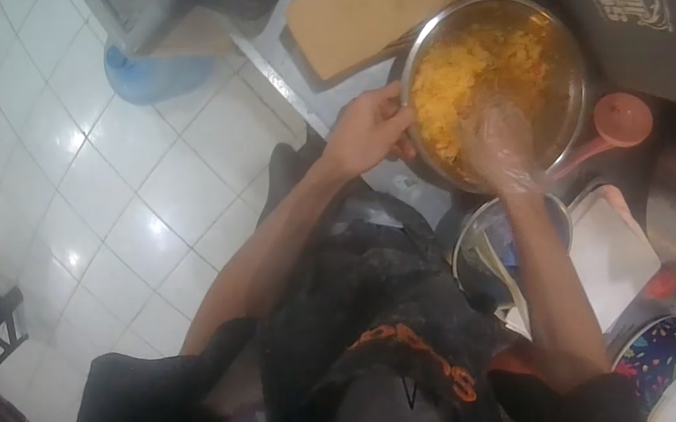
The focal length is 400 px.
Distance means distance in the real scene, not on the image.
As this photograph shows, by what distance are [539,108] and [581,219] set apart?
0.217 meters

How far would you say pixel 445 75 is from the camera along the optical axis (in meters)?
0.471

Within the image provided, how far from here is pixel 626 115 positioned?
499 millimetres

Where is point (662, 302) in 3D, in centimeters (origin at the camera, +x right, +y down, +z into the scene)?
(70.3, 23.4, 66.2)

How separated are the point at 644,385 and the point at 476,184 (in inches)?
24.75

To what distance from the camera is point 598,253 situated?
0.603 metres

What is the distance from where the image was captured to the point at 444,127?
19.65 inches

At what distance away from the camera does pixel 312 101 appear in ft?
1.655

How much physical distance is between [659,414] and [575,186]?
0.531 m

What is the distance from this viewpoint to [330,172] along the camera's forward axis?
0.408 m

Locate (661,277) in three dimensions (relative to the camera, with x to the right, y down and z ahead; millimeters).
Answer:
(644, 161, 613)

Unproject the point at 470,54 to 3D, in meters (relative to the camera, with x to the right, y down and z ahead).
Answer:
(0.163, -0.199, 0.460)

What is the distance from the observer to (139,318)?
149.7 centimetres

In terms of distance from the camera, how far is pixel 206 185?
138.3 centimetres

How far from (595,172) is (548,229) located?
28.0cm

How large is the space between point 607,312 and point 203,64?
1210mm

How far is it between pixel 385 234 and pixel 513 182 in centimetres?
18.0

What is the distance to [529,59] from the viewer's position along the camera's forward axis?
18.52 inches
